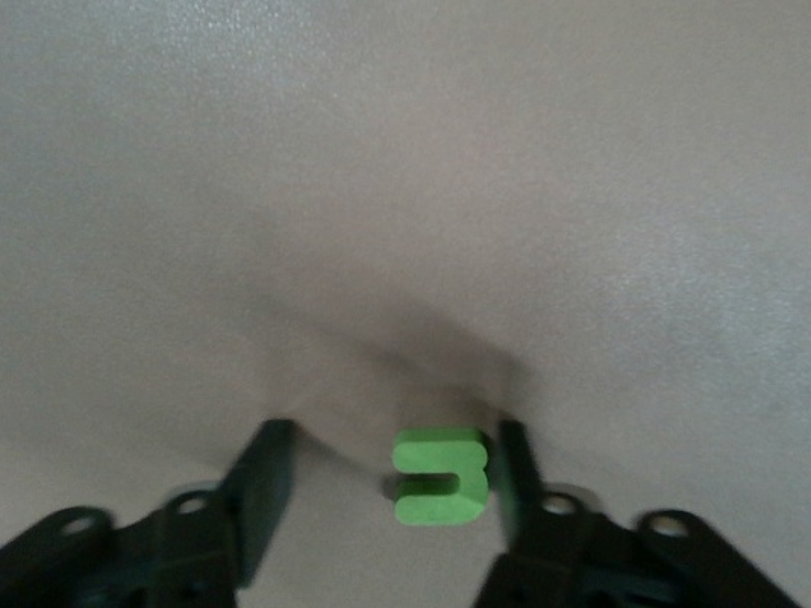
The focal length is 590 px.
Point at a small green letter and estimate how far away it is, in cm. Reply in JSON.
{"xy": [444, 490], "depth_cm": 15.1}
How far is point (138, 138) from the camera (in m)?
0.140
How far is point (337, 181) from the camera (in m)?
0.142
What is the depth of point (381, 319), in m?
0.147
